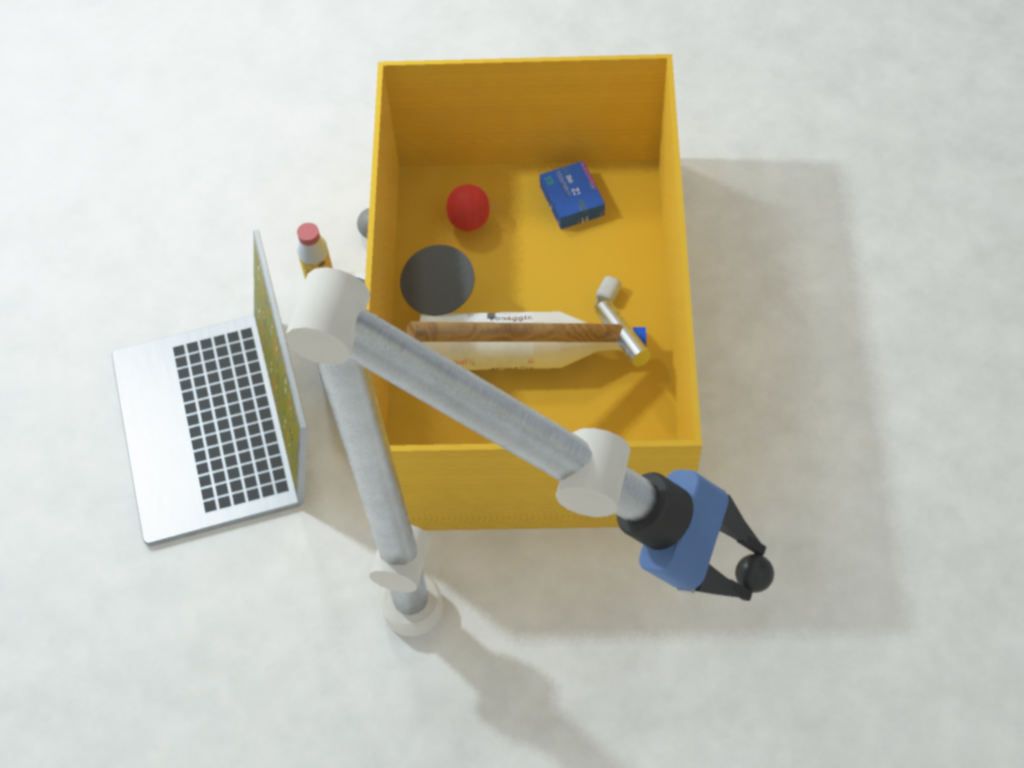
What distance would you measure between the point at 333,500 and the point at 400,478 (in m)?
0.188

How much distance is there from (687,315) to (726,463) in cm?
24.5

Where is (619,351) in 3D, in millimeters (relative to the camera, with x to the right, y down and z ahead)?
(147, -44, 2007)

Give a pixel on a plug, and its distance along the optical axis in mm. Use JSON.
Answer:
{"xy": [608, 290], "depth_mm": 2030}

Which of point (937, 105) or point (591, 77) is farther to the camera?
point (937, 105)

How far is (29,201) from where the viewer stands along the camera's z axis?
85.74 inches

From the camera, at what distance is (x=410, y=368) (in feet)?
4.150

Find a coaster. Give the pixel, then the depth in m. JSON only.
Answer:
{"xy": [437, 280], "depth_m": 1.977}

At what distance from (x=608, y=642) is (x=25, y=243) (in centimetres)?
103.5

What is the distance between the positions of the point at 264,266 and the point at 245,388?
0.202 meters

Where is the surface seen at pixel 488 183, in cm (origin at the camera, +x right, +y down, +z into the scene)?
(-3.5, -29.5, 216.1)

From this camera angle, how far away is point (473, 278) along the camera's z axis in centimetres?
196.9

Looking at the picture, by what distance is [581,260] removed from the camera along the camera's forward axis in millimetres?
2086

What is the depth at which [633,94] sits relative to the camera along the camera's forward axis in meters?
2.048

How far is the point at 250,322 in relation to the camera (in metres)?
2.041

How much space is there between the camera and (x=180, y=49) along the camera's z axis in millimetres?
2321

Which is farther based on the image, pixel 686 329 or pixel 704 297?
pixel 704 297

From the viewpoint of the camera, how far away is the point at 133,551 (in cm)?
188.4

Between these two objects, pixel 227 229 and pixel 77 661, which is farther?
pixel 227 229
